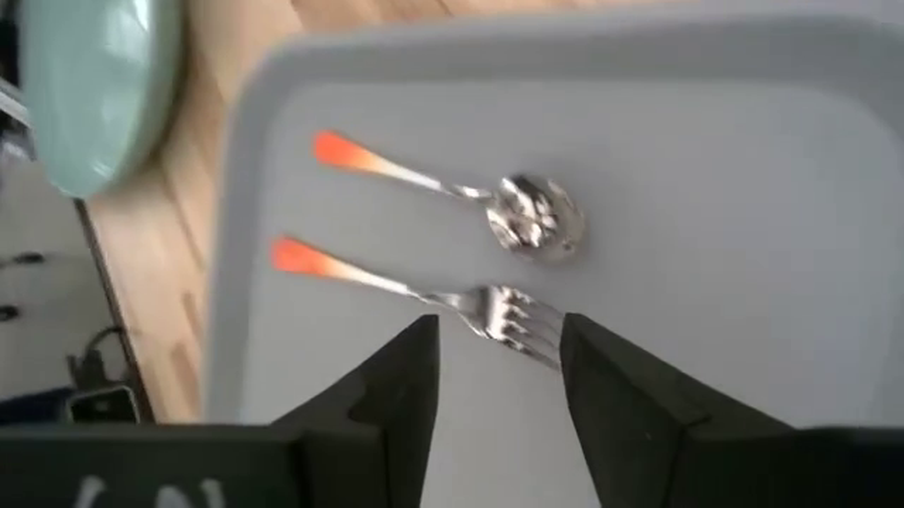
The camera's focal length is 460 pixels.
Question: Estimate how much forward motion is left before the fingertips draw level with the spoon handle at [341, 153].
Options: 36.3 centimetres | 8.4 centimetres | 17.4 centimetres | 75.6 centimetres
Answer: 17.4 centimetres

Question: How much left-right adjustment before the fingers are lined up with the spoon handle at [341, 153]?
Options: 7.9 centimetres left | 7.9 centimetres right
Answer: 7.9 centimetres left

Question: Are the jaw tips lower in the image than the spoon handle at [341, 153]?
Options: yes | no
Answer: yes

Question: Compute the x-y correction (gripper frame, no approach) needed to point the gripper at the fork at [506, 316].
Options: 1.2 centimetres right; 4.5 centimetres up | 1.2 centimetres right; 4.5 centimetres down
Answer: 1.2 centimetres right; 4.5 centimetres down

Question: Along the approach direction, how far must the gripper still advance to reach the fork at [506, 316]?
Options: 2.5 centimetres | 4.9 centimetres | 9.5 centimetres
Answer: 9.5 centimetres

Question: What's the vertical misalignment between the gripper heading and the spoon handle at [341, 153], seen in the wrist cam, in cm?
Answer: 2.0 centimetres up.

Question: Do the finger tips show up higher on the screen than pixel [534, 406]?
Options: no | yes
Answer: yes

